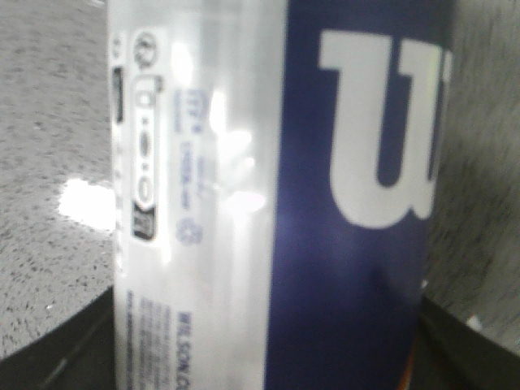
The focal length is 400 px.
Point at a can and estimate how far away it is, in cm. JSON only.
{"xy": [276, 204], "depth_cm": 6.4}
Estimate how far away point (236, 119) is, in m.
0.062
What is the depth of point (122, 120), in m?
0.071
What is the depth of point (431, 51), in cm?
6.9
